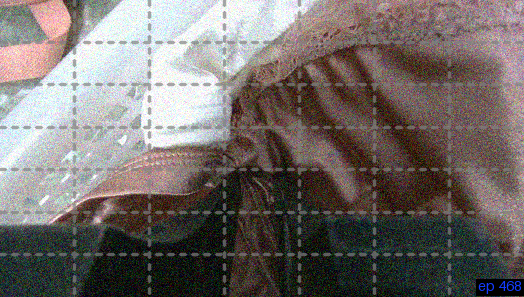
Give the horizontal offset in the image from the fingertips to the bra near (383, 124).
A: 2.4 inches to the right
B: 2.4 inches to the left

A

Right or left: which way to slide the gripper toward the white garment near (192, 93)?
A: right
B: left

B

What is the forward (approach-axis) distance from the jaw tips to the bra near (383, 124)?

0.3 inches

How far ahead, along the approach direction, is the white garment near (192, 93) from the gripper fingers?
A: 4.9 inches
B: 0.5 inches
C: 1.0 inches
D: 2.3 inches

B

